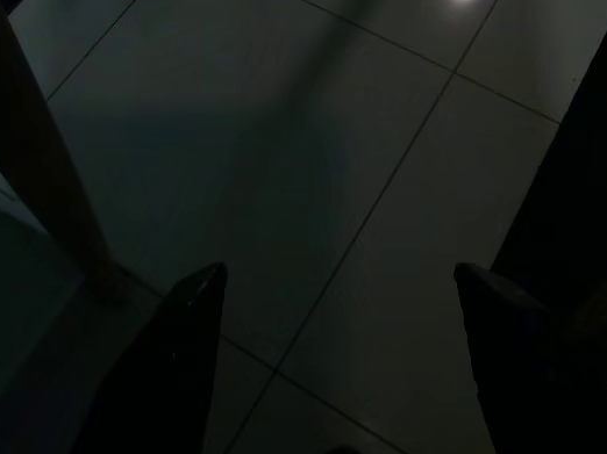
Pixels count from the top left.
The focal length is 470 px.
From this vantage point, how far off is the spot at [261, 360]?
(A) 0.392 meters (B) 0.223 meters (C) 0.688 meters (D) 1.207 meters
(C)
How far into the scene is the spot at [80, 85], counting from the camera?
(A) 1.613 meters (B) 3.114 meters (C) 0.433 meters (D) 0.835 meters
(D)
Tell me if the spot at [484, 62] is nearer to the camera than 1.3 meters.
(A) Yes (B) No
(A)
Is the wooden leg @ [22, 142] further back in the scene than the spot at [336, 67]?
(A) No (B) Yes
(A)
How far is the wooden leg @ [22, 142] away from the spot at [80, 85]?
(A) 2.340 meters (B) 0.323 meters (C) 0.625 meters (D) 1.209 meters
(C)
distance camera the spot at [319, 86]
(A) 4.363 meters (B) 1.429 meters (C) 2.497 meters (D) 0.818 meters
(D)
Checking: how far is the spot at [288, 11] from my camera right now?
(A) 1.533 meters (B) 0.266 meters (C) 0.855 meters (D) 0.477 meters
(C)
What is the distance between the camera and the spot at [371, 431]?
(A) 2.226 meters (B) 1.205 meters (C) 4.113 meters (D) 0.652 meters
(D)
